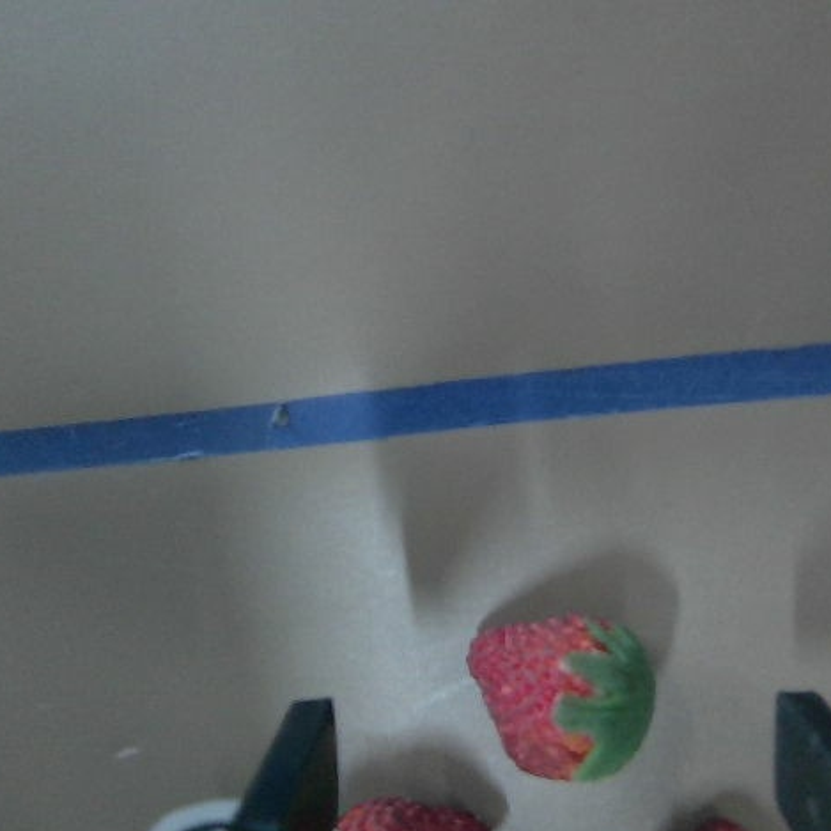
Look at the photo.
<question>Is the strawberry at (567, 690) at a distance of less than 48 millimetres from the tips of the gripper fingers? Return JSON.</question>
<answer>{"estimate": true}</answer>
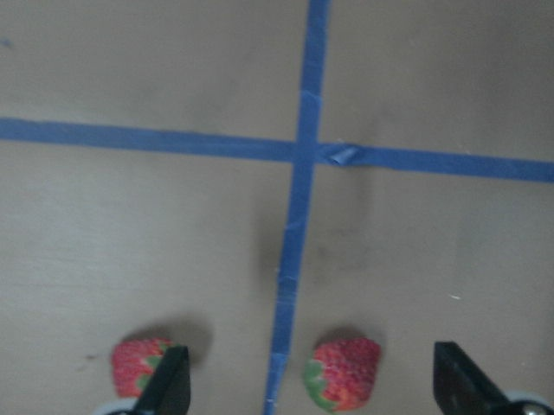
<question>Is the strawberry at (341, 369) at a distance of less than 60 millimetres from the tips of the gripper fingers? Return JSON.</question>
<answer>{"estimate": true}</answer>
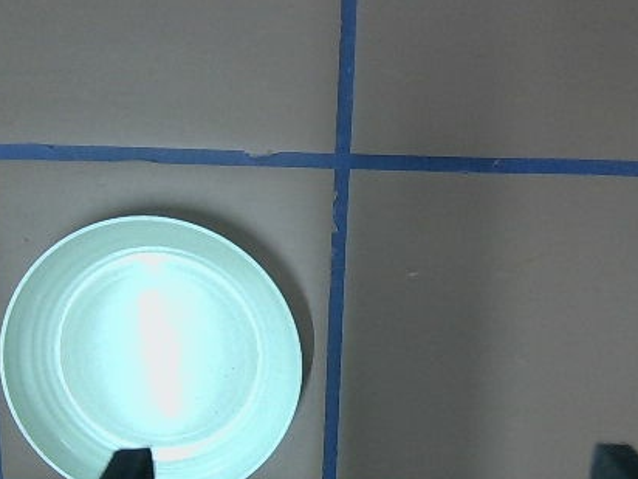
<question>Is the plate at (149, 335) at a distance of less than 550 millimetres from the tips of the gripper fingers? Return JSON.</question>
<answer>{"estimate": true}</answer>
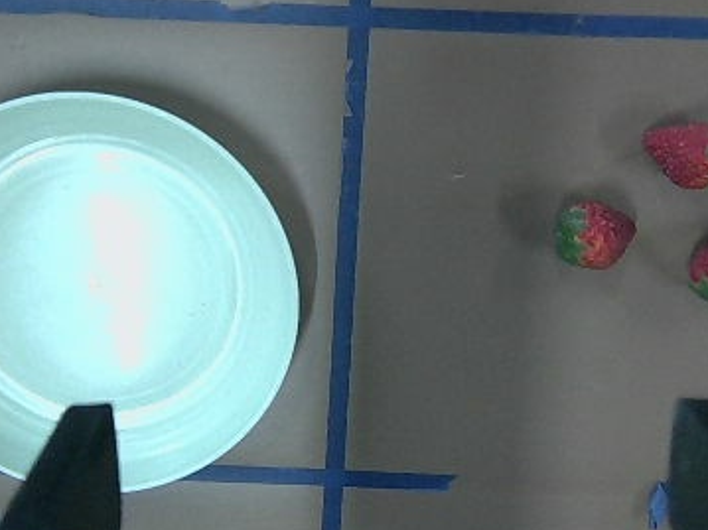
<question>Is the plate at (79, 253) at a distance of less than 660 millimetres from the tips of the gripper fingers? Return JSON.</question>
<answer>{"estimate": true}</answer>
